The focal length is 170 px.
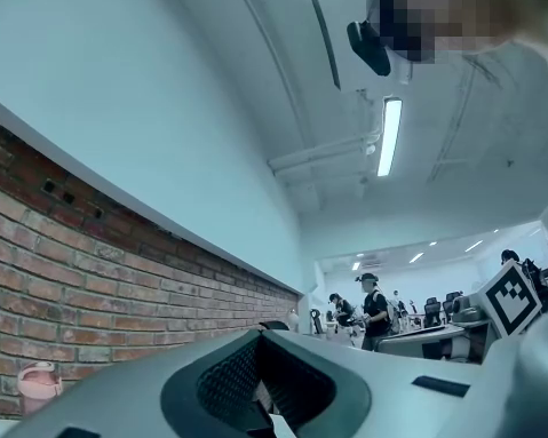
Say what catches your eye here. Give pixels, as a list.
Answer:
- pink lidded cup (38, 382)

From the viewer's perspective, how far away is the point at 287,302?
2.323 meters

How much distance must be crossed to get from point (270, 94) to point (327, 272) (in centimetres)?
482.6

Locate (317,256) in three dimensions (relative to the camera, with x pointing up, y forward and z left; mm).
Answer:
(-722, 3254, -851)

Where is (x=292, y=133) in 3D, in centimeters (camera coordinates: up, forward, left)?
(114.4, 222.5, -24.5)

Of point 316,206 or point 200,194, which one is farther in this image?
point 316,206

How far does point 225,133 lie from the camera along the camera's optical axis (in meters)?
1.236

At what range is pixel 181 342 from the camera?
24.42 inches

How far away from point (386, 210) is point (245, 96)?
3180mm

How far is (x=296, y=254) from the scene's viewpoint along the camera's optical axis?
2809 millimetres

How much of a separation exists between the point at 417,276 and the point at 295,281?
14.740 ft

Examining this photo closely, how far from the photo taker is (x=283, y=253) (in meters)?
2.044

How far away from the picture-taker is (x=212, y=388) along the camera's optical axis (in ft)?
0.169

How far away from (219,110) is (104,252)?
1.212 m

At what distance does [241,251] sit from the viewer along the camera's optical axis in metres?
1.117

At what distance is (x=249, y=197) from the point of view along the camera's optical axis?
1425mm

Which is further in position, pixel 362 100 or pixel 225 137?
pixel 362 100

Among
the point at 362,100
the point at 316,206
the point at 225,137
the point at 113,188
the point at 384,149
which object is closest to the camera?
the point at 113,188
